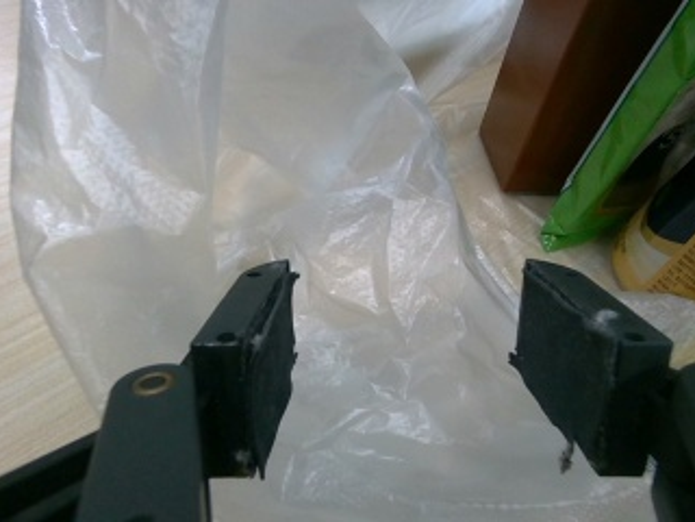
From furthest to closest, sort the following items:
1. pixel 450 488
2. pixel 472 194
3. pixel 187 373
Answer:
pixel 472 194 > pixel 450 488 > pixel 187 373

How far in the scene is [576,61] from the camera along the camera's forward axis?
0.628 feet

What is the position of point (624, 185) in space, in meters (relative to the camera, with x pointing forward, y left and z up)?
(0.212, -0.128, 0.035)

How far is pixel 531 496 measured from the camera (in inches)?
5.96

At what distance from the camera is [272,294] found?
0.09m

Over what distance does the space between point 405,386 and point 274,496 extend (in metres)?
0.06

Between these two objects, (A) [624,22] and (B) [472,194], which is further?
(B) [472,194]

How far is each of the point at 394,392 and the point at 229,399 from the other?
0.11 meters

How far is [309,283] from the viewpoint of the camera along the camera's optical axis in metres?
0.20

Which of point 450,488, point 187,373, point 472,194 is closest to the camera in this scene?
point 187,373

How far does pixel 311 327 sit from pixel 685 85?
162 mm

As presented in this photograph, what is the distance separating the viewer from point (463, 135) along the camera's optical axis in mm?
267

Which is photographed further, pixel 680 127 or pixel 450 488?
pixel 680 127

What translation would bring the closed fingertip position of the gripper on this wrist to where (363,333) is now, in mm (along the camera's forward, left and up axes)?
(71, 8, -21)

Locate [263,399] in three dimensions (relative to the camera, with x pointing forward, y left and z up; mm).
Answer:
(79, 14, -23)

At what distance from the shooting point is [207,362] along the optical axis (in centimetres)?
7.1

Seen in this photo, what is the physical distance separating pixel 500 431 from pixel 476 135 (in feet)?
0.56

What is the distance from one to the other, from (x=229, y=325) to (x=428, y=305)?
130 mm

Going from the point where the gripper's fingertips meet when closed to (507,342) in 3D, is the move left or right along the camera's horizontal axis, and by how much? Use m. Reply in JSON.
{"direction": "right", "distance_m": 0.050}

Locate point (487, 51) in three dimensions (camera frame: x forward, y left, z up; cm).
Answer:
(32.6, -9.9, 14.7)

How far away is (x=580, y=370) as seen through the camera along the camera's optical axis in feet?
0.25

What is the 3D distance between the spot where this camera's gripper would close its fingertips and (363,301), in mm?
82

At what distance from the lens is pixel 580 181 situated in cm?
21.2

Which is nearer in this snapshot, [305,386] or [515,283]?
[305,386]

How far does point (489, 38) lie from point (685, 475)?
32.9 centimetres

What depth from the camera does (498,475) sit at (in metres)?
0.15

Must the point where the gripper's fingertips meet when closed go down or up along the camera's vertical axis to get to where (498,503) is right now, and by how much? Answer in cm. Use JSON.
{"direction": "down", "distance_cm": 7.1}
